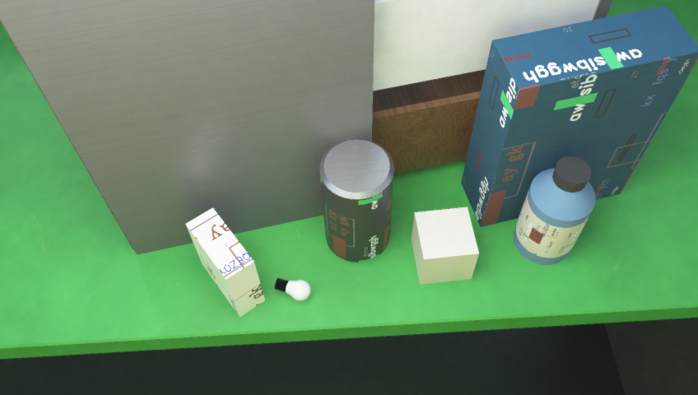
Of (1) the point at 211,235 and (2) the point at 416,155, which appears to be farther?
(2) the point at 416,155

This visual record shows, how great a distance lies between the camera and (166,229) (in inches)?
25.64

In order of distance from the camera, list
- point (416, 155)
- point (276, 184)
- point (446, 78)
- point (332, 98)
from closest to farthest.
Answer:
1. point (332, 98)
2. point (276, 184)
3. point (416, 155)
4. point (446, 78)

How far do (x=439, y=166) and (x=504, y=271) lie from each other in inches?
5.55

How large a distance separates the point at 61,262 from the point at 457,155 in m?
0.424

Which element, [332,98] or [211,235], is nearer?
[332,98]

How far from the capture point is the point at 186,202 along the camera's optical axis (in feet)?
2.047

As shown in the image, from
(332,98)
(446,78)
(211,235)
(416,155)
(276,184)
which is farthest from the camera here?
(446,78)

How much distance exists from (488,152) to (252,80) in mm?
232

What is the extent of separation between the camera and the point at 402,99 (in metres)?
0.765

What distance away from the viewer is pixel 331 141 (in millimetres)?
601

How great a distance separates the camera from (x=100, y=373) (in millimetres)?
1314

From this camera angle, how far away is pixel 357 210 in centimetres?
58.2

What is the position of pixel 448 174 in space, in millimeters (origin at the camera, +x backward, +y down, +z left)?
(-726, -26, -109)

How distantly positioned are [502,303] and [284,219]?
0.768 ft

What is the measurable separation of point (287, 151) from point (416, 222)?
5.55 inches

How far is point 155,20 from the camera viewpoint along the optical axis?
0.449 m

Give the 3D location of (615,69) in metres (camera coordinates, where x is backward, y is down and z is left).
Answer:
(-0.526, -0.102, -0.211)

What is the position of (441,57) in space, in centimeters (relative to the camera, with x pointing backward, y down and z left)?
(-57.9, -12.3, -8.1)

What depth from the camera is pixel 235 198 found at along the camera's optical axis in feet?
2.092

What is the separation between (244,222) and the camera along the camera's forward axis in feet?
2.213

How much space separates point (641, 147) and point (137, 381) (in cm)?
104.7
